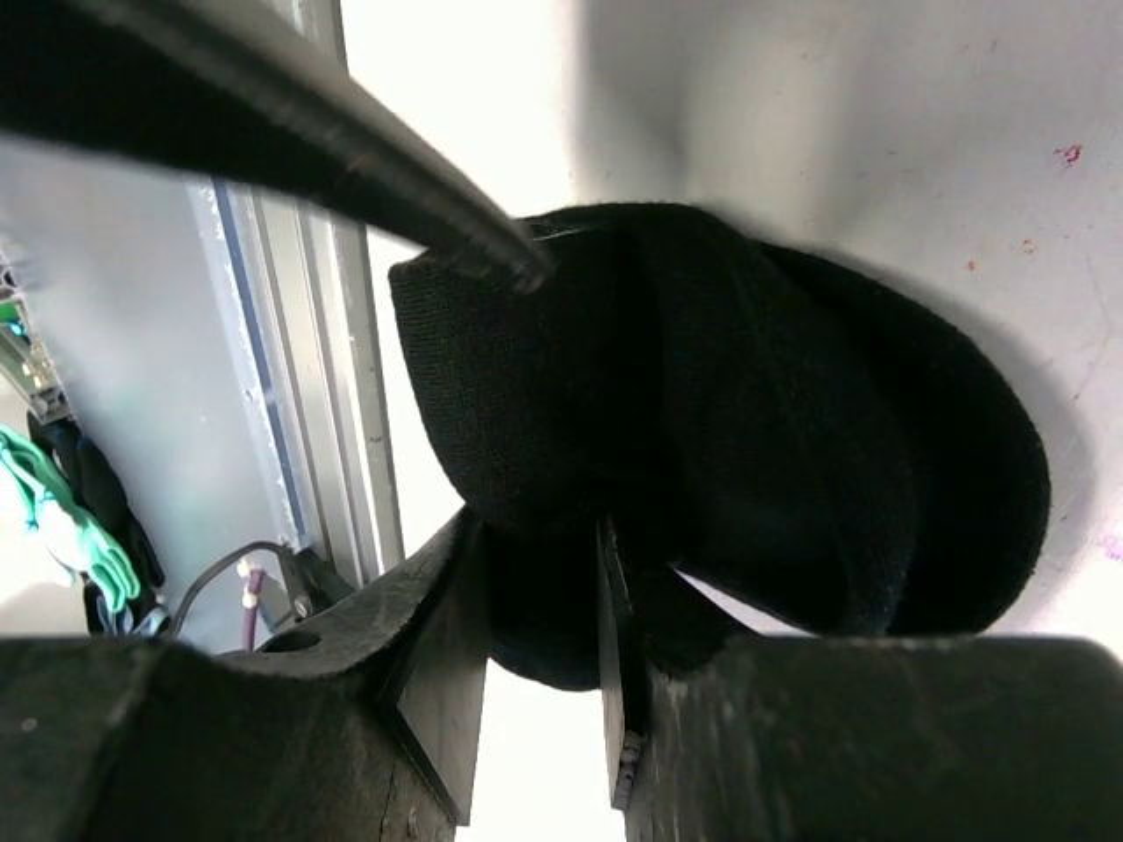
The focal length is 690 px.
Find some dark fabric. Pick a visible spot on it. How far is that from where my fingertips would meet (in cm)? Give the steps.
Where the fingertips would meet: pixel (551, 503), depth ≈ 14.9 cm
Dark fabric: pixel (836, 463), depth ≈ 9.9 cm
Ahead = object depth − fingertip depth = 9.9 − 14.9 = -5.0 cm
Right of the fingertips ≈ 4.3 cm
Down from the fingertips ≈ -1.2 cm
Total distance = √(ahead² + right² + down²) = √((-5.0)² + 4.3² + (-1.2)²) = 6.7 cm
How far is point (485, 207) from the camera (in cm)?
7.6
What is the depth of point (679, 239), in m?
0.113
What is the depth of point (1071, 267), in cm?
8.9
